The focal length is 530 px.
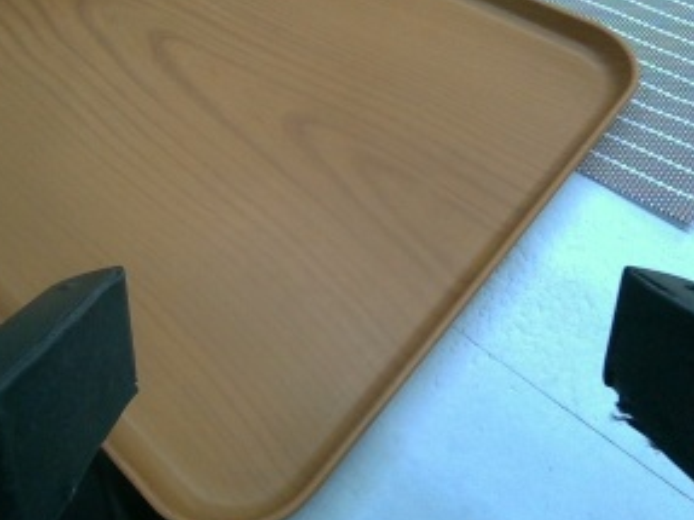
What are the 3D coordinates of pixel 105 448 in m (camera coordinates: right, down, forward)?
(-0.076, 0.059, 0.161)

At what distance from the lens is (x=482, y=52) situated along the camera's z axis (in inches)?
9.94

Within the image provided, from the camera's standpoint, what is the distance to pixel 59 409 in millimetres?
69

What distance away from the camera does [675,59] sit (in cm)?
25.1

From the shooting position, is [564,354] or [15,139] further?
[15,139]

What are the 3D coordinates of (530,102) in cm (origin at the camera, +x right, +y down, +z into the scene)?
(8.1, -7.0, 23.6)

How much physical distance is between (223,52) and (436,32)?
106 mm

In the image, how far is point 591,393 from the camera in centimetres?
17.8

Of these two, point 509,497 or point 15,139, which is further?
point 15,139

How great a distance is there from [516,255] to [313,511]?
0.117m

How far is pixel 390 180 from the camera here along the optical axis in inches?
8.61

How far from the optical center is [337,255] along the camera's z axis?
0.664ft

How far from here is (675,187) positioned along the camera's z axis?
0.216 m

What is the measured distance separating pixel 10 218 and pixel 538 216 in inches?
8.62

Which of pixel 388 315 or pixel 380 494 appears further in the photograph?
pixel 388 315

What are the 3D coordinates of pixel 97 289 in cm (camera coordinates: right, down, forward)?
(-3.9, 0.5, 8.0)

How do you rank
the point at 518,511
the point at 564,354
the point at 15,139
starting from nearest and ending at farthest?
1. the point at 518,511
2. the point at 564,354
3. the point at 15,139

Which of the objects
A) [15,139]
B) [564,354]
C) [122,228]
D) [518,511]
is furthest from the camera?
[15,139]

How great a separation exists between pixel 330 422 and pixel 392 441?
21mm

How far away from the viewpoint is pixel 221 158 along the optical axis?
22.8 cm

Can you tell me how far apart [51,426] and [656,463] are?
17.3cm

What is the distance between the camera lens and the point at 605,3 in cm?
27.1

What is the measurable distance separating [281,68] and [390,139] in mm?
69
